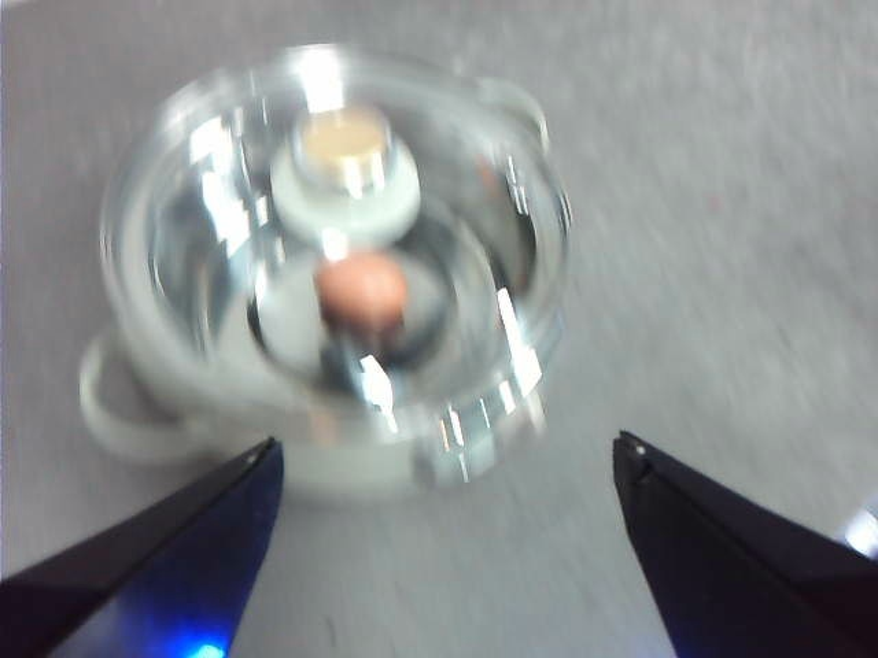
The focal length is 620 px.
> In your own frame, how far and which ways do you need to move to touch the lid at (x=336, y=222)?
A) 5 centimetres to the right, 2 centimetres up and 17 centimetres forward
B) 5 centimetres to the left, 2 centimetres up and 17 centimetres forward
B
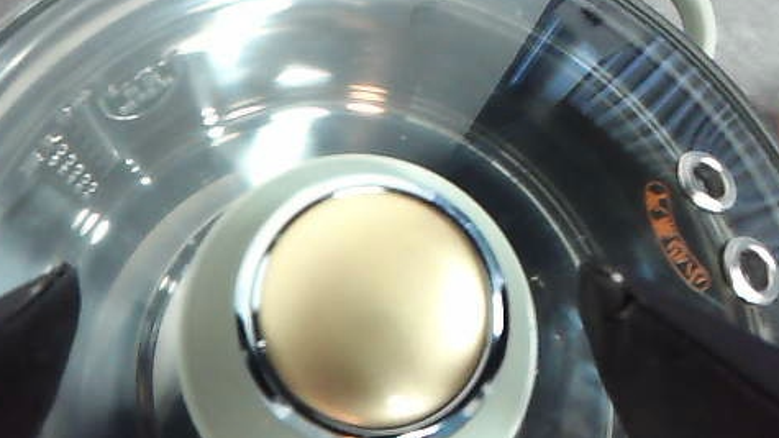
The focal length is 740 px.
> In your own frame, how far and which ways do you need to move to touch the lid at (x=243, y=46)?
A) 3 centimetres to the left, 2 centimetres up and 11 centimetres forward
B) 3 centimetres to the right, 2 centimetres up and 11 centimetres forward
A
